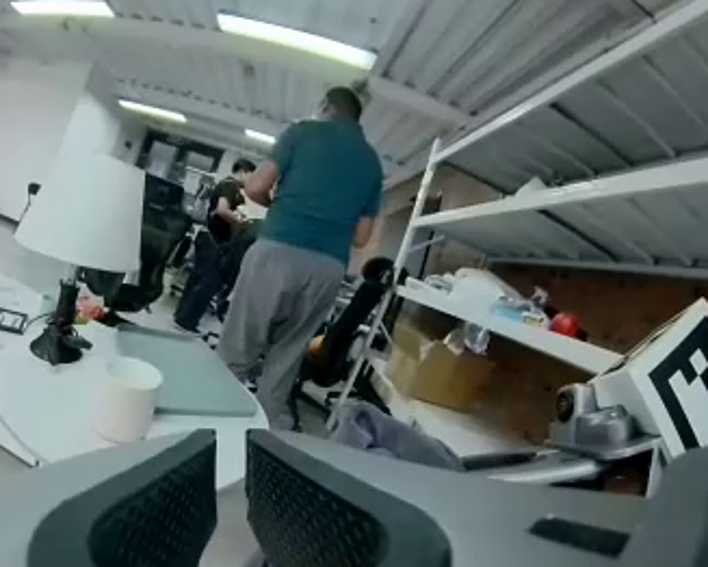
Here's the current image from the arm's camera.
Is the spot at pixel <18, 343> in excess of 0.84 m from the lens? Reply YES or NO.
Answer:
NO.
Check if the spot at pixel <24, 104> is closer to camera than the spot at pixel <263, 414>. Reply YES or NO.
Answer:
NO.
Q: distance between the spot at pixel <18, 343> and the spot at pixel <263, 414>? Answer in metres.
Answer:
I get 0.47 m.
